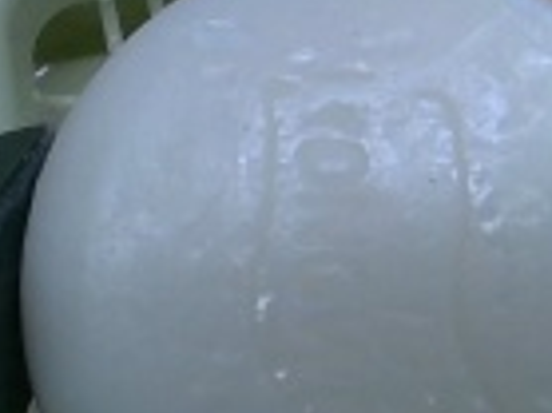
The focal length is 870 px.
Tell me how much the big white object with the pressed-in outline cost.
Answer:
can't tell from the photo
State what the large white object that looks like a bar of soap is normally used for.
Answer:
washing hands or body
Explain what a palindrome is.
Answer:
A palindrome is a word or phrase that reads the same forwards and backwards.
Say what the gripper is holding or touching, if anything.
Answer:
It isn't clear from this view whether the gripper is holding or touching anything.
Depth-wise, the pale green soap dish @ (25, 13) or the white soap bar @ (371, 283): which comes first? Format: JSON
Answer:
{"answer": "white soap bar"}
